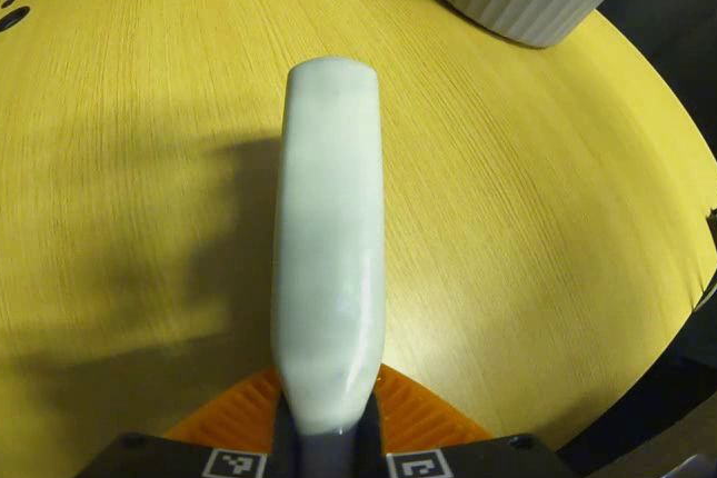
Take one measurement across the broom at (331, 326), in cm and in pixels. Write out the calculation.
True size ≈ 3.3 cm
Edge pixels: (272, 326), (385, 326)
Apparent size = 385 - 272 = 113 px
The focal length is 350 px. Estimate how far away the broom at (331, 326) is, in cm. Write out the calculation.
Depth = focal length · true size / apparent size = 350 · 3.3 / 113 = 10.2 cm
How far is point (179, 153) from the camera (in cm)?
17.9
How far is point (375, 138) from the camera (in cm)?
11.7
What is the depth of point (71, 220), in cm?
15.9
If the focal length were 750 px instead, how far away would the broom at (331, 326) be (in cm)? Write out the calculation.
Depth = focal length · true size / apparent size = 750 · 3.3 / 113 = 21.9 cm
